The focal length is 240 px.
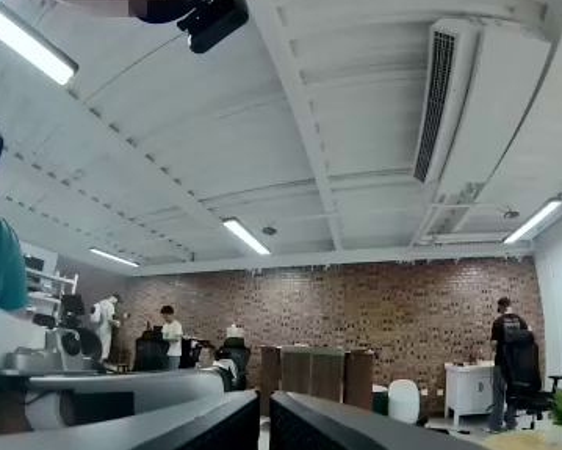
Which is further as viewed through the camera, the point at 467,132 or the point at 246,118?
the point at 246,118

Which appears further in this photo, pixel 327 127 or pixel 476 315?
pixel 476 315

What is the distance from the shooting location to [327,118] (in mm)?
2033

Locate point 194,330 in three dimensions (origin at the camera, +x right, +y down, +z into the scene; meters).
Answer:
(-1.786, 2.107, 4.315)

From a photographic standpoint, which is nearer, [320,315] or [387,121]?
[387,121]

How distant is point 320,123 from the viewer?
2.082 m

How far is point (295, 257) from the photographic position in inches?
170.37

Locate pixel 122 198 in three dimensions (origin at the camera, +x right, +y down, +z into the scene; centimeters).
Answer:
(-231.1, -48.5, 314.1)

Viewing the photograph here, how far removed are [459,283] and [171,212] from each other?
15.606 ft

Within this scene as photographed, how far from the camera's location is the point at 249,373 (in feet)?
11.743

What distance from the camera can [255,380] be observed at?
3495 mm

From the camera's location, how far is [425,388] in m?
2.726

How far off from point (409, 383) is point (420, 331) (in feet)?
2.874

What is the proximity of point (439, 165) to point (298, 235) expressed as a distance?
8.611 feet

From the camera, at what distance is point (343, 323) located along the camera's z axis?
3.562m

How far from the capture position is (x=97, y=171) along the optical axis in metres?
2.547

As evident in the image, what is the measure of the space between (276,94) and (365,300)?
320.2 cm

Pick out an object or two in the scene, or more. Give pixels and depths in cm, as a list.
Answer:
- brick wall (395,319): 335.4 cm
